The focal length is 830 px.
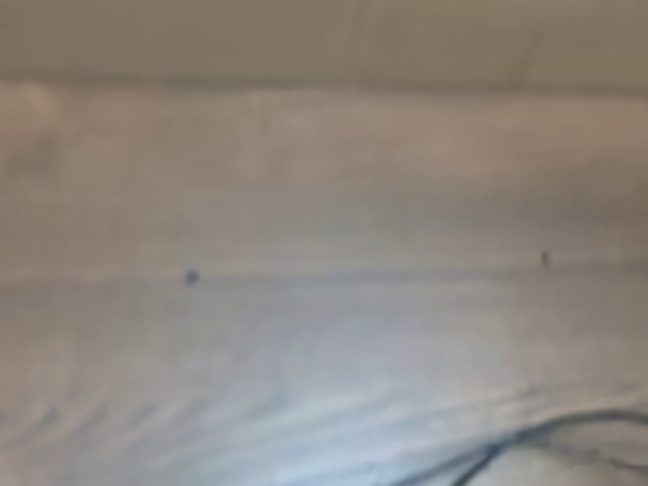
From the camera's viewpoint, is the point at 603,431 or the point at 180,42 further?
the point at 180,42

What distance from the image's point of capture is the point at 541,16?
627 mm

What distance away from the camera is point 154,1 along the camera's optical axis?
0.578 m

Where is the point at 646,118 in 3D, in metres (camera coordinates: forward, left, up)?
(0.707, -0.274, 0.105)

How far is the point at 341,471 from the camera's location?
0.531 m

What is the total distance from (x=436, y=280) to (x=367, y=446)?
0.135 meters

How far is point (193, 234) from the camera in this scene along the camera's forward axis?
0.592 meters

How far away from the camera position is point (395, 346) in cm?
57.7

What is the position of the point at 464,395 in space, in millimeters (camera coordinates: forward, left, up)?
(567, -97, -105)

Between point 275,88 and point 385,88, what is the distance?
90 millimetres

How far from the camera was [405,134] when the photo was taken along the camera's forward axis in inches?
26.03

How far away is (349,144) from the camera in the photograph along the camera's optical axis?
64.8cm

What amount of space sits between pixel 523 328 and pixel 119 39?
359 millimetres

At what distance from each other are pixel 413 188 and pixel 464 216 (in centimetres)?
4.4

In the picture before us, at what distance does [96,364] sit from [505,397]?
0.277m

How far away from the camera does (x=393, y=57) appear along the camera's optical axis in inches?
25.70

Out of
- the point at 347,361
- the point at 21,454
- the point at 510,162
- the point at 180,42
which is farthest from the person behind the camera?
the point at 510,162

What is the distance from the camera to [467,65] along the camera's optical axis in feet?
2.201

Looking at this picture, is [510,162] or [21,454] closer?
[21,454]

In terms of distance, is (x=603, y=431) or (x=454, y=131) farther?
(x=454, y=131)

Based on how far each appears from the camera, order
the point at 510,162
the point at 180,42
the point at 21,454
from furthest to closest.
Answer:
the point at 510,162 → the point at 180,42 → the point at 21,454

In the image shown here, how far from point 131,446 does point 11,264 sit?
15.1 centimetres

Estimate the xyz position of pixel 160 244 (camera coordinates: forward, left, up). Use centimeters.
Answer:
(58.5, 11.5, -0.1)
